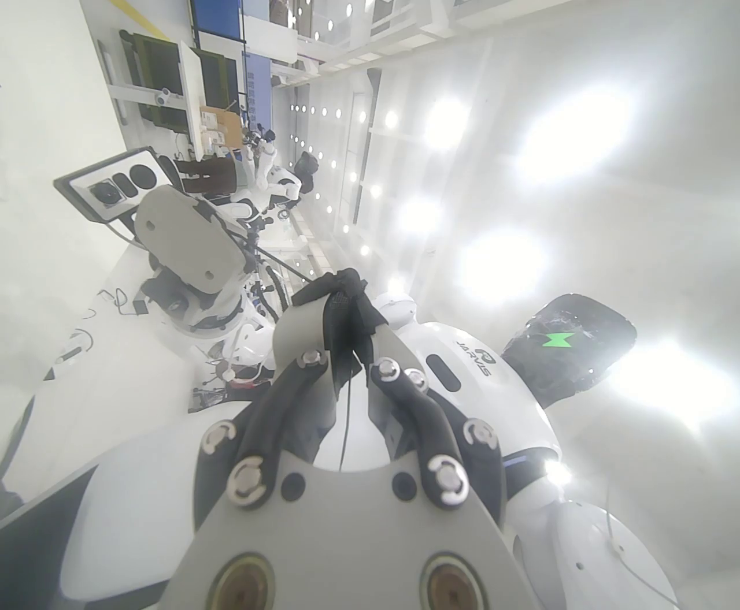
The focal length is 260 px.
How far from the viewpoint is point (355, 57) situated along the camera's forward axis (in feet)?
16.747

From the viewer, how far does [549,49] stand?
2919mm

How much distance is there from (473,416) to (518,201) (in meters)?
3.849

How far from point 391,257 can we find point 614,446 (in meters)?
4.315

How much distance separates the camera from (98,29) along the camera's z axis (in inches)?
67.64

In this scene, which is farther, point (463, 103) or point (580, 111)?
point (463, 103)

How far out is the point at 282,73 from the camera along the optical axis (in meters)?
5.922

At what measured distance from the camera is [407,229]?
5.122 m

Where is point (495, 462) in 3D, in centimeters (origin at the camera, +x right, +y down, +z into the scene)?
(3.7, 4.3, 6.9)

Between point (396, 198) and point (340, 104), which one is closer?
point (396, 198)

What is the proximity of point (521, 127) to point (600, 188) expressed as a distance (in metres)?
1.296

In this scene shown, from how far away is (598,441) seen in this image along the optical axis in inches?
103.38

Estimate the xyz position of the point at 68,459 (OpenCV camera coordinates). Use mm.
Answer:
(-1298, 707, 1164)

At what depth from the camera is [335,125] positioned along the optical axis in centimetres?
626.0

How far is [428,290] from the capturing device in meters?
4.877

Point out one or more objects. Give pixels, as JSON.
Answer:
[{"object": "black strap", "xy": [351, 327]}]

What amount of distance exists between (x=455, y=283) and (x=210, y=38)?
5407mm

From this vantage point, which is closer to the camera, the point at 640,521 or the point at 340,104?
the point at 640,521
